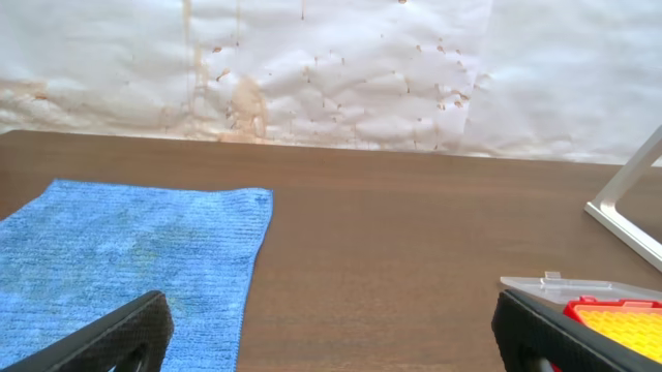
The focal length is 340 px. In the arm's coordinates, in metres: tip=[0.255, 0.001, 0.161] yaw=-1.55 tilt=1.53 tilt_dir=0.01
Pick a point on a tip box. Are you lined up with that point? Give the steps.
Tip box: pixel (610, 315)
Spot straight below the gripper: below the image
Offset right in the image ≈ 0.217 m
Offset up in the image ≈ 0.118 m
Image right, in the arm's axes = (cos(yaw), sin(yaw)) = (cos(-1.55), sin(-1.55)) = (0.021, -1.000)
Image up, in the arm's axes = (-sin(yaw), cos(yaw)) = (1.000, 0.021)
Move = offset right · image right + offset up · image up = 0.217 · (0.021, -1.000) + 0.118 · (1.000, 0.021) = (0.123, -0.215) m
Target = tip + move = (0.255, 0.001) + (0.123, -0.215) = (0.378, -0.214) m
Length of the move = √(0.123² + (-0.215)²) = 0.248 m
Lined up (within 0.02 m)? 0.248 ≥ 0.02, so no
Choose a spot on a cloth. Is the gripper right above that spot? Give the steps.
Cloth: pixel (125, 259)
Spot straight below the gripper: below the image
Offset right in the image ≈ -0.197 m
Offset up in the image ≈ 0.177 m
Image right, in the arm's axes = (cos(yaw), sin(yaw)) = (cos(-1.55), sin(-1.55)) = (0.021, -1.000)
Image up, in the arm's axes = (-sin(yaw), cos(yaw)) = (1.000, 0.021)
Move = offset right · image right + offset up · image up = -0.197 · (0.021, -1.000) + 0.177 · (1.000, 0.021) = (0.173, 0.201) m
Target = tip + move = (0.255, 0.001) + (0.173, 0.201) = (0.428, 0.202) m
Length of the move = √(0.173² + 0.201²) = 0.265 m
Lined up (within 0.02 m)? 0.265 ≥ 0.02, so no
